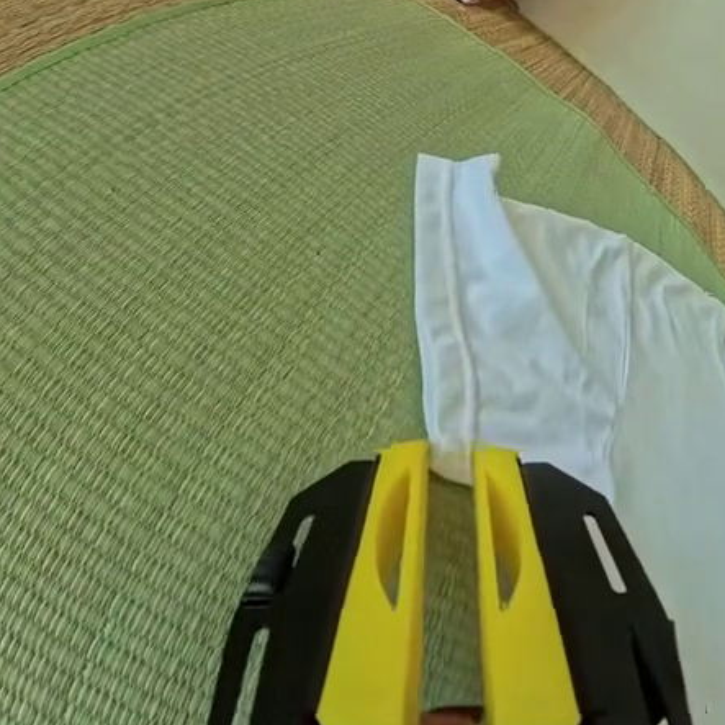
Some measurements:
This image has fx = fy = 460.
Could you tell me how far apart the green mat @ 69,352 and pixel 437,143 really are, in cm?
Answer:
About 32.8 centimetres
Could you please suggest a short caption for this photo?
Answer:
Gripper at white fabric on green mat
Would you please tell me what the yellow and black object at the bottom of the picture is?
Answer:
It is a gripper with two yellow fingers.
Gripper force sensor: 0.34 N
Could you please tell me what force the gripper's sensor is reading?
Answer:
The gripper's force sensor reads 0.34 N.
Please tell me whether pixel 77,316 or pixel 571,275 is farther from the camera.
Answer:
Pixel 571,275
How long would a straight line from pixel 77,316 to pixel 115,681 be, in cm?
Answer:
About 15.8 centimetres
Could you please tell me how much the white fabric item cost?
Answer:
The photo can't show its price.
